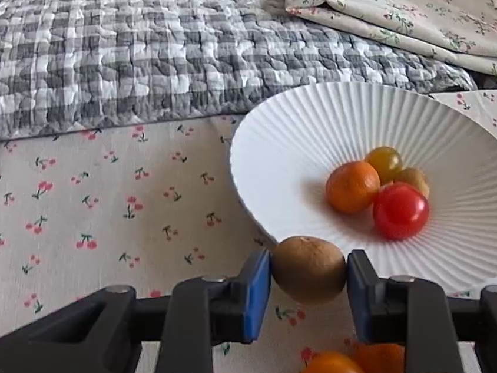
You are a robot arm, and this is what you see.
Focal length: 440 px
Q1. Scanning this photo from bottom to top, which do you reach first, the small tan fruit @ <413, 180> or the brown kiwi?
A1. The brown kiwi

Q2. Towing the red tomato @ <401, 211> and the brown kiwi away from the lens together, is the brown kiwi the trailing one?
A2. Yes

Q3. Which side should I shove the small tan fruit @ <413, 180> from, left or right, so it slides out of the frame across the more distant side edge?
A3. Right

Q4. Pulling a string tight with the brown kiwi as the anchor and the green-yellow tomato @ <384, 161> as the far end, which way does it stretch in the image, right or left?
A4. Right

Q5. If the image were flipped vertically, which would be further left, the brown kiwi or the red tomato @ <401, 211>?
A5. The brown kiwi

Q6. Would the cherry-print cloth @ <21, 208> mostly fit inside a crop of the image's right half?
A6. No

